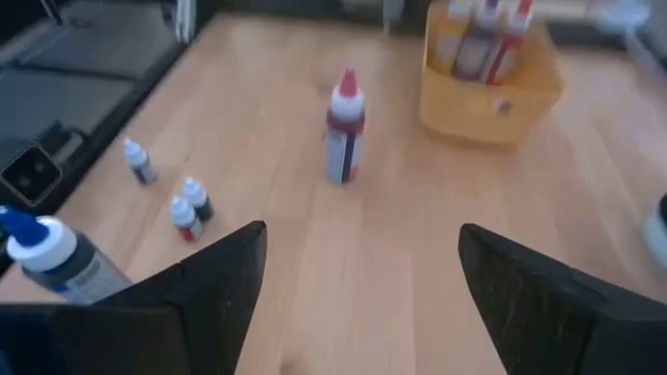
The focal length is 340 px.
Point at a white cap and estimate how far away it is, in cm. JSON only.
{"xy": [193, 189], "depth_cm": 27.4}
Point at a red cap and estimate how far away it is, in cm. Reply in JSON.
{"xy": [348, 82], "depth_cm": 28.2}
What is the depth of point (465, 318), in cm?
25.5
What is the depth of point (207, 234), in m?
0.290
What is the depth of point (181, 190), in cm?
32.1
